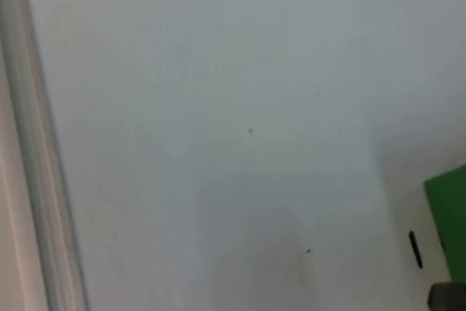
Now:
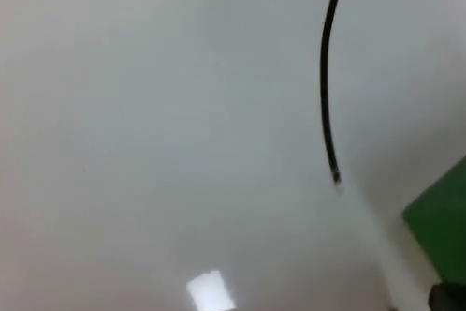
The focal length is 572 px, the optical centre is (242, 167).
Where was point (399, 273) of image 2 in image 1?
out of view
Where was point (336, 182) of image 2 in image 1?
out of view
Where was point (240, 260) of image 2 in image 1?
out of view
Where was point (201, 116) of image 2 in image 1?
out of view
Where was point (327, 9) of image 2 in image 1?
out of view
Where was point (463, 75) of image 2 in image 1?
out of view
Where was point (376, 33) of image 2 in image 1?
out of view
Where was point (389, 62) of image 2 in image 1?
out of view
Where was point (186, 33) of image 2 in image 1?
out of view
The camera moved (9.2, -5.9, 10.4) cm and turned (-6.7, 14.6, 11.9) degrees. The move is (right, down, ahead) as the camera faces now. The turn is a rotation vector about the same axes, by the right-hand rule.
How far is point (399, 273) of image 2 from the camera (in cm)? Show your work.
In image 1: out of view, so can't triangulate
Estimated depth ≈ 14.7 cm
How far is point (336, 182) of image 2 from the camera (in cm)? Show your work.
In image 1: out of view, so can't triangulate
Estimated depth ≈ 14.5 cm
